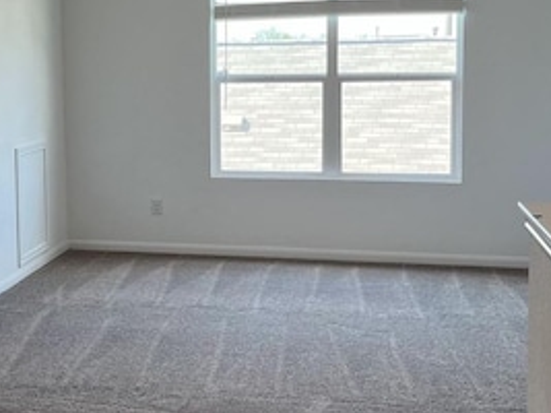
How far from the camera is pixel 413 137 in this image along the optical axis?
21.1 feet

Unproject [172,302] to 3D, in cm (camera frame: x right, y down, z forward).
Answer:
(-63, 58, 538)

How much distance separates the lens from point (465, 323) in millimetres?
5130

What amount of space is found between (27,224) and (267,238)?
1.78 m

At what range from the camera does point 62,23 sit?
21.1ft

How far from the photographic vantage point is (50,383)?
397cm

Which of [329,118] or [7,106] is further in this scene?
[329,118]

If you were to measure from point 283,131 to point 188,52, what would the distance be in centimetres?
90

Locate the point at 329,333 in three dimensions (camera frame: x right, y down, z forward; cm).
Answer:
(27, 66, 487)

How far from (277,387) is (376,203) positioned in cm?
267

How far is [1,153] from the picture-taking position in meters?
5.34

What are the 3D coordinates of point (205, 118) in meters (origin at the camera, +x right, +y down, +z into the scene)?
(-0.52, -0.65, 6.50)

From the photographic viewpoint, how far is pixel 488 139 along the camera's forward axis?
634cm

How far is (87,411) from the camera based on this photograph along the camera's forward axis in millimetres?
3668

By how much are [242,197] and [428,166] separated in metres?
1.32

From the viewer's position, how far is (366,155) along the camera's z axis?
21.3 ft

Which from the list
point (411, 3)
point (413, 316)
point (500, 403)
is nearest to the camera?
point (500, 403)

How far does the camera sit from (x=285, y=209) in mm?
6561

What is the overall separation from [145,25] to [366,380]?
3.33m

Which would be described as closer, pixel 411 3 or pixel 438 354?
pixel 438 354

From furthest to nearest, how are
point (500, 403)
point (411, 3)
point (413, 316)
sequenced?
point (411, 3) → point (413, 316) → point (500, 403)

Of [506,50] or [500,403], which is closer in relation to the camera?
[500,403]

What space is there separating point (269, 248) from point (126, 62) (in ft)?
5.66
